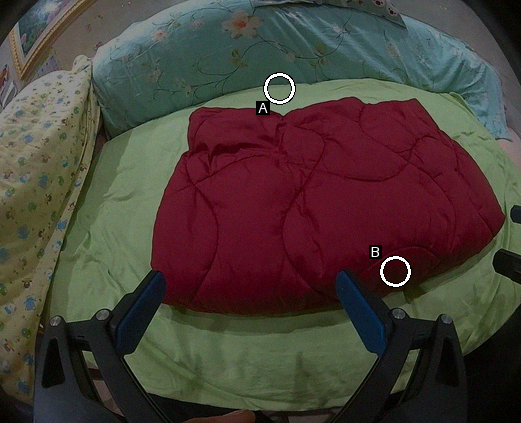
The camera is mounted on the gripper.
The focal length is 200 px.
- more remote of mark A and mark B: Mark A.
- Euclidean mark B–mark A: 576 millimeters.
